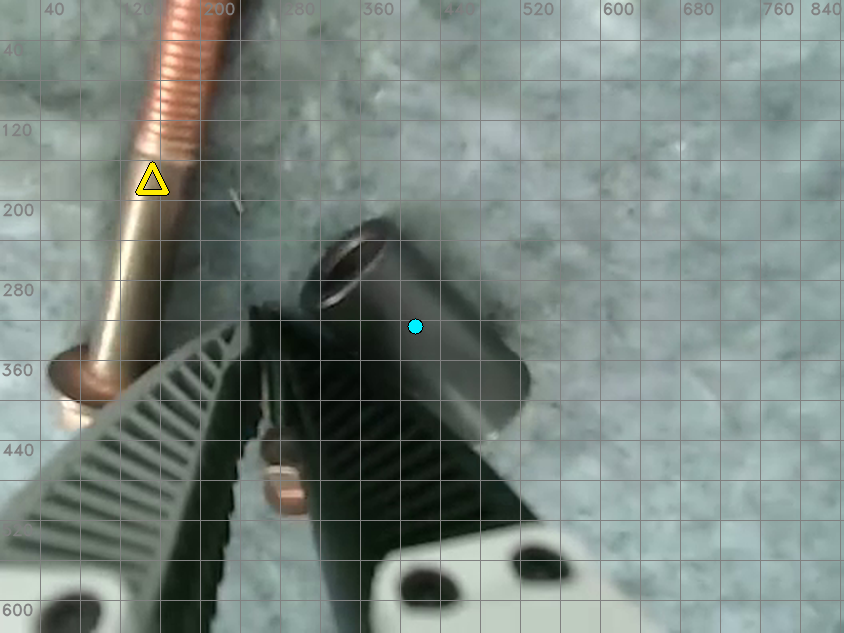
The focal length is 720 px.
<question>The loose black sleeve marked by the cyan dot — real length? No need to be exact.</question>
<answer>Maybe 4 cm.</answer>
